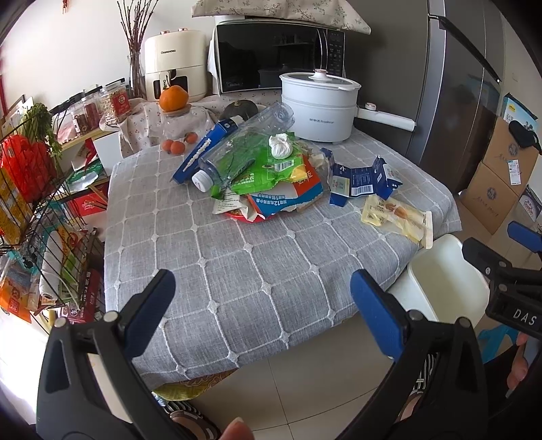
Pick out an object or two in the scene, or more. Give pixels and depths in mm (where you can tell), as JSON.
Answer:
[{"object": "flattened blue carton", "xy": [362, 179], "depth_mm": 404}, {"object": "torn orange-and-blue pack", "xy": [287, 196], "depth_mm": 333}, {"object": "green wrapper", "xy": [267, 173], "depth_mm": 317}, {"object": "white bin", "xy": [443, 281]}, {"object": "pale yellow bag", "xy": [396, 217], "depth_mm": 305}, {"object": "long blue carton", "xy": [203, 149]}]

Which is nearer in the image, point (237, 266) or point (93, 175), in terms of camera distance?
point (237, 266)

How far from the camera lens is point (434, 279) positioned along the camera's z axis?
33.5cm

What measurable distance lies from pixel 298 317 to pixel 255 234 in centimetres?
14.2

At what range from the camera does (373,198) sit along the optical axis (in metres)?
0.343

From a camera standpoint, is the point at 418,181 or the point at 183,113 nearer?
the point at 418,181

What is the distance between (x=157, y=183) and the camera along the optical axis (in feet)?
1.398

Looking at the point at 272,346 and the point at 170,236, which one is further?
the point at 170,236

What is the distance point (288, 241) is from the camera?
12.17 inches

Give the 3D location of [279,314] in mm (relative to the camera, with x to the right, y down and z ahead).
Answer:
(21, 124, 233)

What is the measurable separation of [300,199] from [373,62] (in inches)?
29.72

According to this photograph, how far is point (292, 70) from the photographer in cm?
59.0

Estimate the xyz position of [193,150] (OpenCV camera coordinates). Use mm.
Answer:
(-123, -112, 348)

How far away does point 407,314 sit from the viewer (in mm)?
63

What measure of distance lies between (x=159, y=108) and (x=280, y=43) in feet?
1.511

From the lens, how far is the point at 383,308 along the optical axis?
7.0cm

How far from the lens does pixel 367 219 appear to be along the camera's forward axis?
0.329 meters

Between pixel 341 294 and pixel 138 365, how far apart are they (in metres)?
0.288
